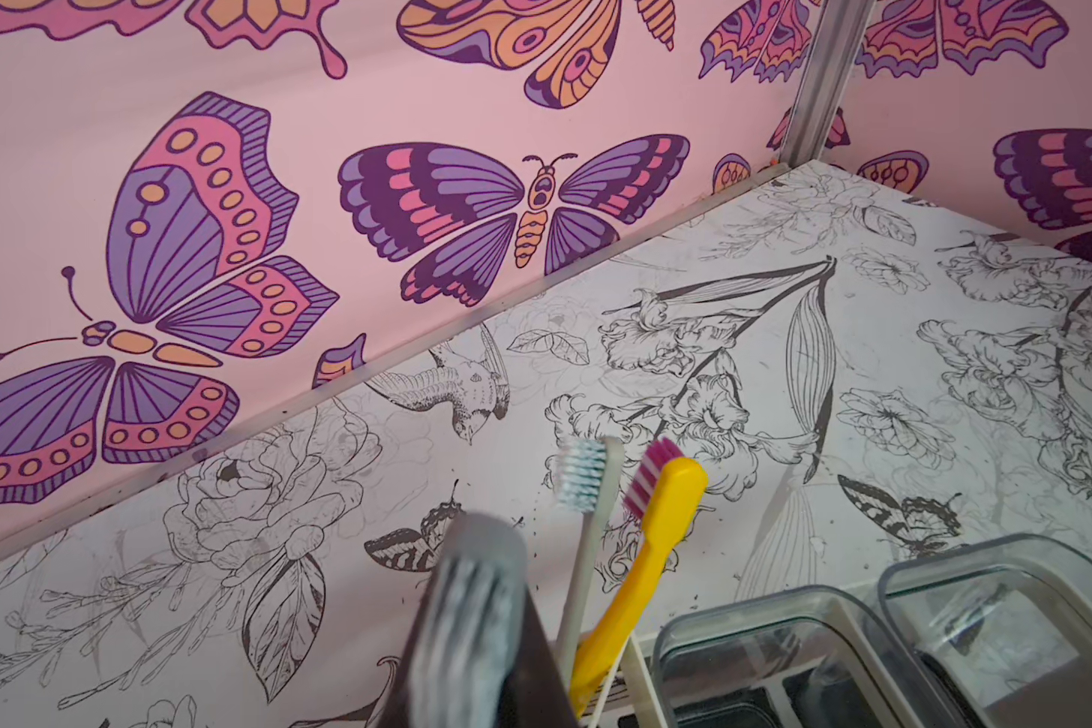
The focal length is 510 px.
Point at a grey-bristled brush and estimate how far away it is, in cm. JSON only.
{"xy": [466, 646], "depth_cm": 7.1}
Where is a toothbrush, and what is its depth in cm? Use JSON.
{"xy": [671, 480], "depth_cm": 12.6}
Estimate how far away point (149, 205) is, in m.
0.301
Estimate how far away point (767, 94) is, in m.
0.571
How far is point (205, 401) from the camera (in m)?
0.378
